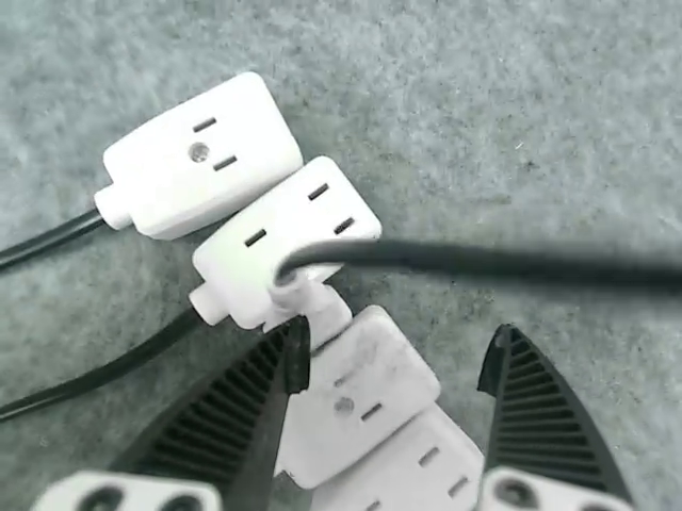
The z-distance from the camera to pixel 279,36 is 156 millimeters.
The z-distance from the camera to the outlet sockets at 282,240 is 132 millimeters.
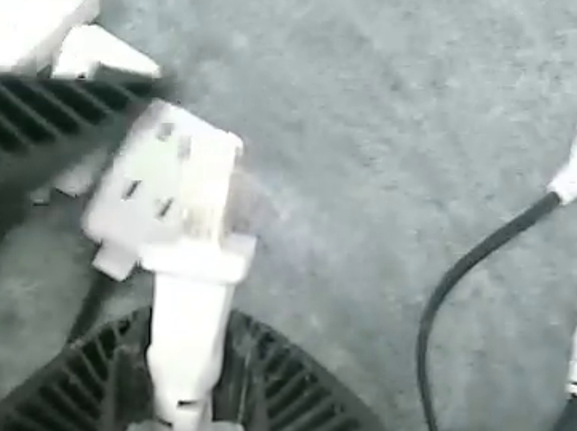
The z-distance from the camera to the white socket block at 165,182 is 218 millimeters.
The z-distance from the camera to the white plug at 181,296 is 112 millimeters.
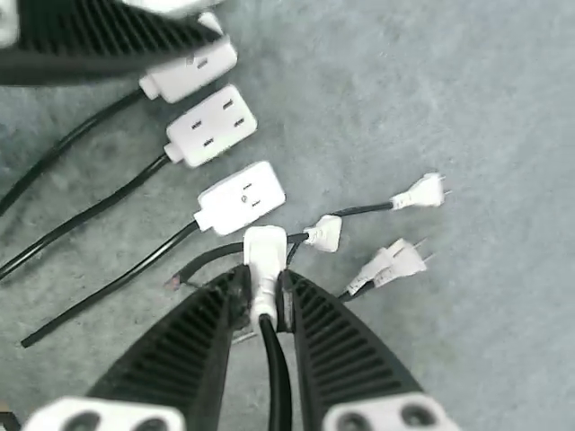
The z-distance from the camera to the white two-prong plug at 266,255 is 142 millimeters.
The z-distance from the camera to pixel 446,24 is 295 millimeters.
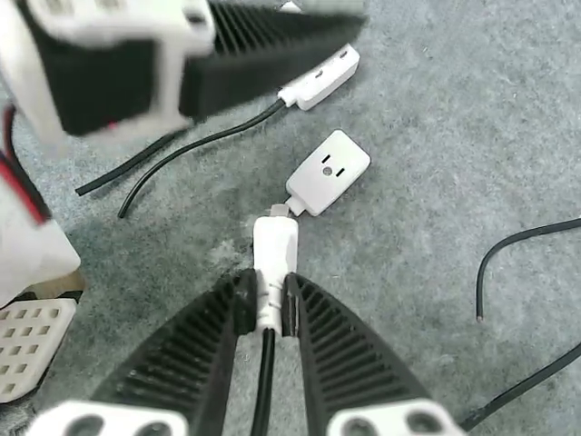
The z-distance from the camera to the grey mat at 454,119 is 284 millimeters.
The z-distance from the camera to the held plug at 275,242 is 139 millimeters.
